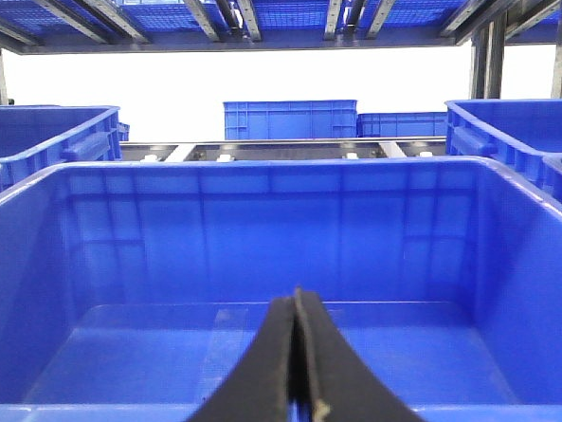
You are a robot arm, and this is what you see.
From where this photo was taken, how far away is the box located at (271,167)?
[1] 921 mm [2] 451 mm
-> [2]
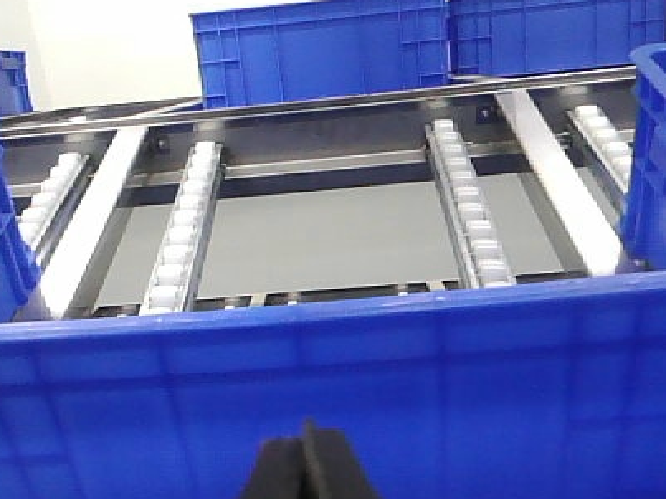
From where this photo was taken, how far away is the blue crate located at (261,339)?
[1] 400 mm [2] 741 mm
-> [1]
